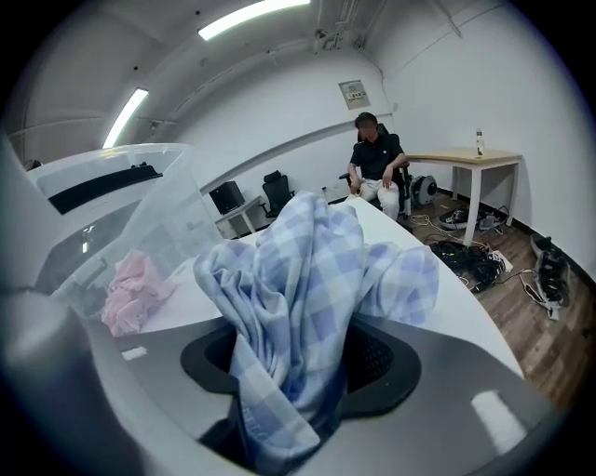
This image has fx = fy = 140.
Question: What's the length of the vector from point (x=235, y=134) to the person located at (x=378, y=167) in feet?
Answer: 8.3 ft

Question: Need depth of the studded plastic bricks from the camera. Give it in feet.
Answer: not visible

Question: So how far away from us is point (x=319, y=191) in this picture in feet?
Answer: 8.9 ft

